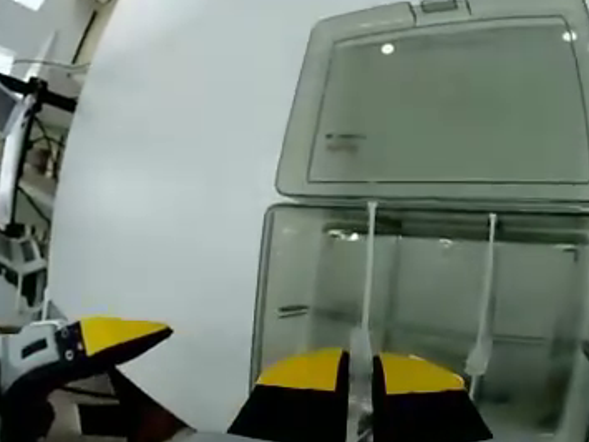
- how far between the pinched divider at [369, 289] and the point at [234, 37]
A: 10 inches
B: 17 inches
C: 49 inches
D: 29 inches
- A
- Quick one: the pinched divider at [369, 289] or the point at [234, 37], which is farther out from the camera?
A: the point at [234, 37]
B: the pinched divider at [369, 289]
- A
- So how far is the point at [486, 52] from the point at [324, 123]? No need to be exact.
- 4 inches
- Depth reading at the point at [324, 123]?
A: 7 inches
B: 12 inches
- A
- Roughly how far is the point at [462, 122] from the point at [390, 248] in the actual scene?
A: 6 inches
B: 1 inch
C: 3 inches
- C
